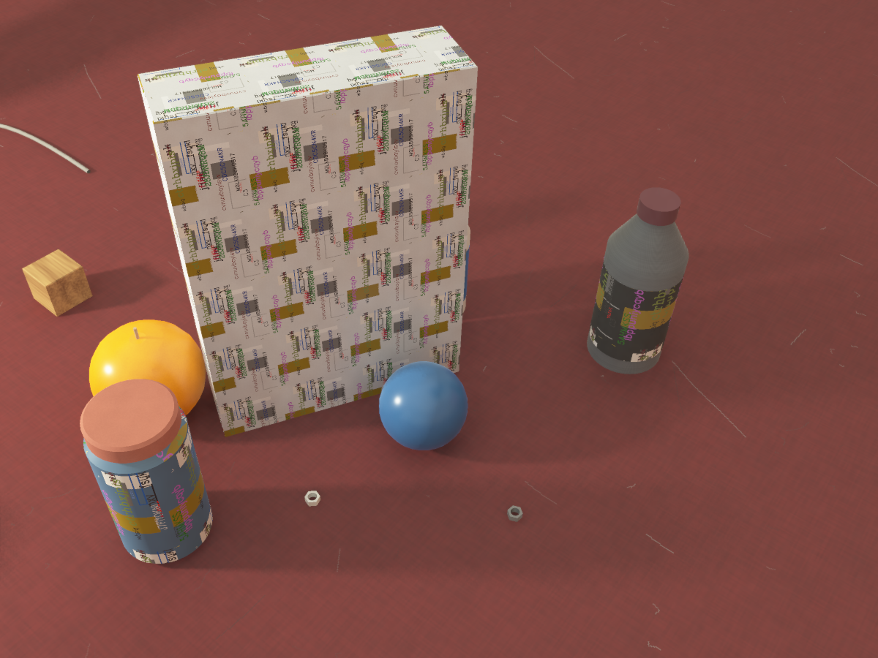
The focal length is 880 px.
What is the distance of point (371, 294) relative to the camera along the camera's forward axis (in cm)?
63.5

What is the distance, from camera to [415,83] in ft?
1.742

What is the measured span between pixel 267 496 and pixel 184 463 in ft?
0.345

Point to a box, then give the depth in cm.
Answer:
[319,215], 56.9 cm

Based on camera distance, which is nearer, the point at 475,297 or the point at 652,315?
the point at 652,315

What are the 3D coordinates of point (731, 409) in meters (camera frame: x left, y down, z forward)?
(-0.236, 0.065, 0.712)

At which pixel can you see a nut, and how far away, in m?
(516, 510), 0.635 m

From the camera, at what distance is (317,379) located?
0.673m

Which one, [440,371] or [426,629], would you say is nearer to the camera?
[426,629]

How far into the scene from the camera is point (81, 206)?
0.880m

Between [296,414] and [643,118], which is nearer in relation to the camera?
[296,414]

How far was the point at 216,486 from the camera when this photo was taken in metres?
0.646

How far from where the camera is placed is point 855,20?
1.227 metres

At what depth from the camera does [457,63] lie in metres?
0.541

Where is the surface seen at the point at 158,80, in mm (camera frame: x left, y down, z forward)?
(164, -146, 517)

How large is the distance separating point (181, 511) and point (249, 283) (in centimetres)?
15.4

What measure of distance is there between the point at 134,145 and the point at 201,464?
453 mm

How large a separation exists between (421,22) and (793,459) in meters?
0.781

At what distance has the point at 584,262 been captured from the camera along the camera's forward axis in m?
0.839
